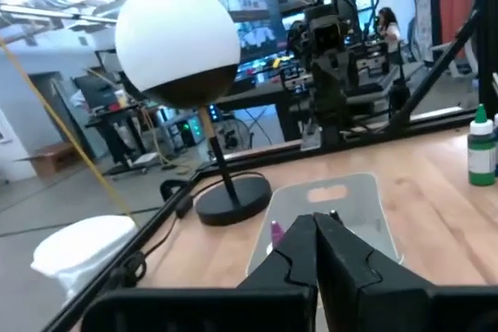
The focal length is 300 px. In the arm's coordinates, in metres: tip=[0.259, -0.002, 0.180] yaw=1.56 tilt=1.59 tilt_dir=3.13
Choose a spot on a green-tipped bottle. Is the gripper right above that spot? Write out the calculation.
Green-tipped bottle: at (481, 136)
Where the gripper would land: below the picture
Error right in the picture ≈ 0.255 m
Error up in the picture ≈ 0.318 m
Picture right, in the arm's axes = (cos(yaw), sin(yaw)) = (cos(1.56), sin(1.56)) = (0.011, 1.000)
Picture up, in the arm's axes = (-sin(yaw), cos(yaw)) = (-1.000, 0.011)
Move = error right * picture right + error up * picture up = 0.255 * (0.011, 1.000) + 0.318 * (-1.000, 0.011) = (-0.315, 0.258) m
Target = tip + move = (0.259, -0.002) + (-0.315, 0.258) = (-0.056, 0.256) m
Distance to move = sqrt((-0.315)^2 + 0.258^2) = 0.407 m
Lined up (within 0.02 m)? 0.407 >= 0.02, so no
